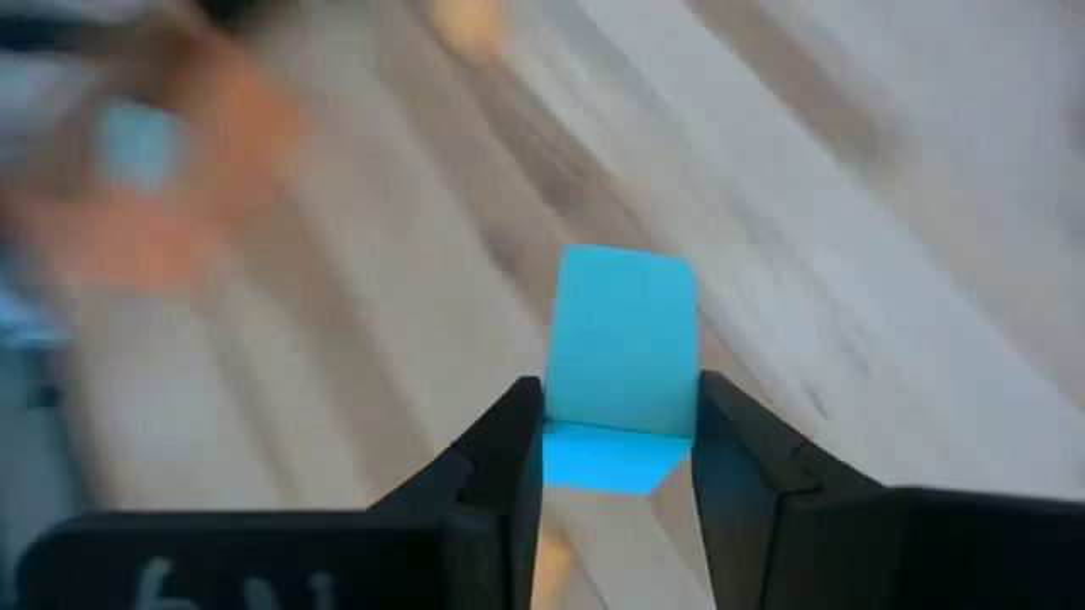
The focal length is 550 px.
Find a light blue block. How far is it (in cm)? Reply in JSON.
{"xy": [141, 144], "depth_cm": 40.1}
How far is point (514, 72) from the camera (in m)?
0.354
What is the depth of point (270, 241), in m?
0.391
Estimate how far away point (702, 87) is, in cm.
31.1
